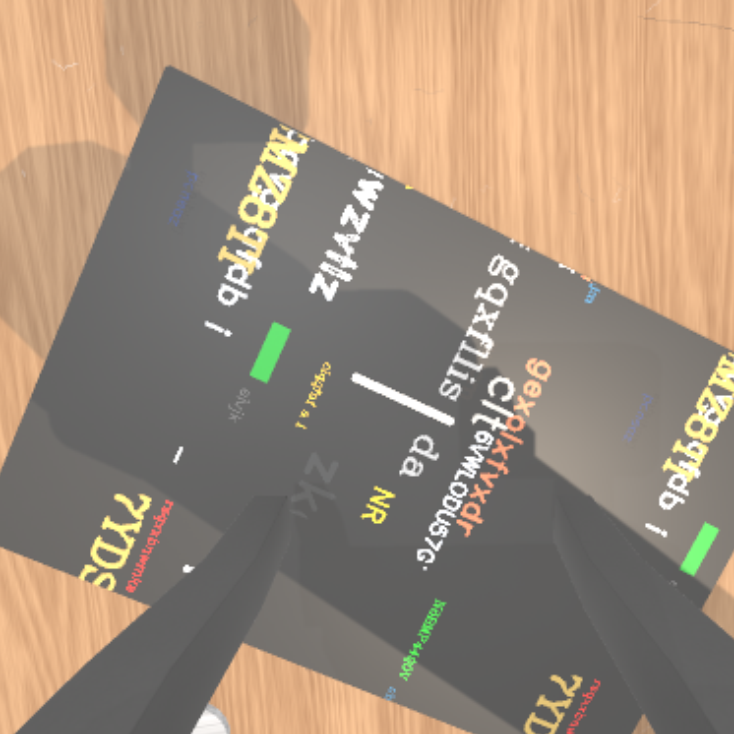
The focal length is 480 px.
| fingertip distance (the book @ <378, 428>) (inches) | 1.3 |
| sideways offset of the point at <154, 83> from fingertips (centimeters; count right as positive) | -8.2 |
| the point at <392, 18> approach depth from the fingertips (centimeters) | 6.4 |
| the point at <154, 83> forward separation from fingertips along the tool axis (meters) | 0.057 |
